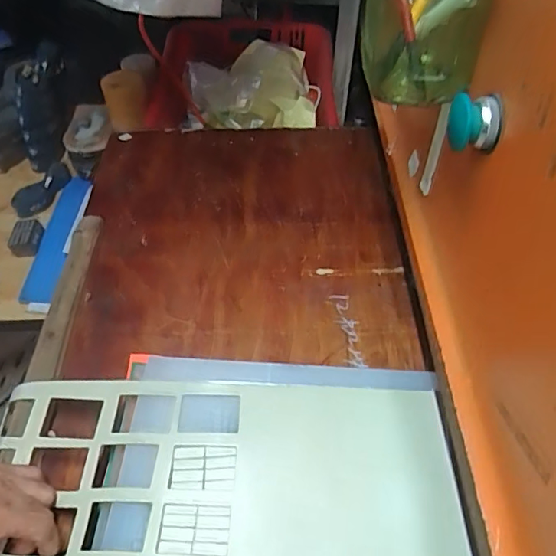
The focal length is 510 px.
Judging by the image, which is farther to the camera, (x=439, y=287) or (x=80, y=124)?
(x=80, y=124)

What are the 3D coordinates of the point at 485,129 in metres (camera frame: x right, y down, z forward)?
(0.139, -0.099, 0.340)

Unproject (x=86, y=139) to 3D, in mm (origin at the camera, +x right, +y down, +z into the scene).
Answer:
(-402, -290, 1058)

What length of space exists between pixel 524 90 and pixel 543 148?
0.043m

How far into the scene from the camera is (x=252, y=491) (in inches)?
17.13

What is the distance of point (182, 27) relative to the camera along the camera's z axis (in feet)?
3.573

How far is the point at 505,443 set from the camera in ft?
1.094

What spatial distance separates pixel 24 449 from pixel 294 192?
45.2 centimetres

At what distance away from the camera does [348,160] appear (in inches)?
30.33

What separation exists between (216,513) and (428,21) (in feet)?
1.345

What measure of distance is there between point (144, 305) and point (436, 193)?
1.127 ft

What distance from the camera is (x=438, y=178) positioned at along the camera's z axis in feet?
1.553

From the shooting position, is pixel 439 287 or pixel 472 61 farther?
pixel 439 287

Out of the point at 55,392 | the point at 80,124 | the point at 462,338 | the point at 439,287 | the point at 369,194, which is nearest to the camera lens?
the point at 462,338

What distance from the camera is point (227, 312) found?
0.592 meters

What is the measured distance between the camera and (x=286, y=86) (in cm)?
107.0

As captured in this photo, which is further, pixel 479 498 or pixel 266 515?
pixel 266 515

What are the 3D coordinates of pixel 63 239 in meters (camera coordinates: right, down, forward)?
(-0.403, -0.073, 0.951)

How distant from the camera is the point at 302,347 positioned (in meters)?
0.572

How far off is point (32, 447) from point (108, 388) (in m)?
0.081

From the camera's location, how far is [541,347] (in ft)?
0.963

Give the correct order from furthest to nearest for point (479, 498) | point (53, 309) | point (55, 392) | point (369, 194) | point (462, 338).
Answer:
1. point (369, 194)
2. point (53, 309)
3. point (55, 392)
4. point (462, 338)
5. point (479, 498)

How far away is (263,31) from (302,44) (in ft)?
0.327
